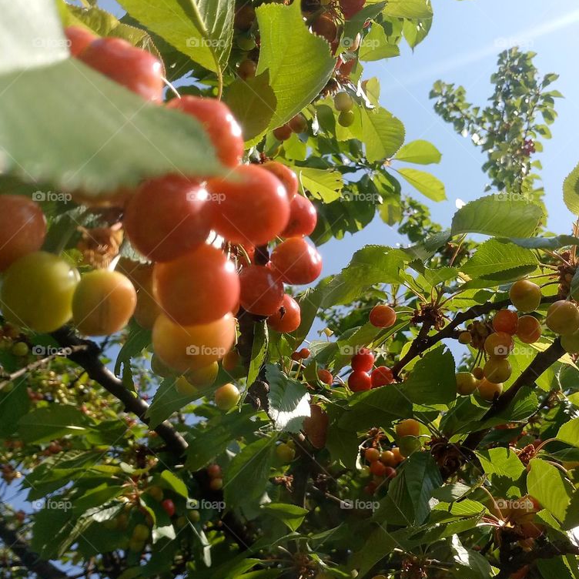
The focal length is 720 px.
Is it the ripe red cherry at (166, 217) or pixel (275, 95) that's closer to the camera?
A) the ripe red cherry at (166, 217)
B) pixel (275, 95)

A) the ripe red cherry at (166, 217)

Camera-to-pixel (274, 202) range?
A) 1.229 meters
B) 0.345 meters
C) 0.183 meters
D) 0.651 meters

C) 0.183 meters

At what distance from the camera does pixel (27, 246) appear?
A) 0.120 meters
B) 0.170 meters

B) 0.170 meters

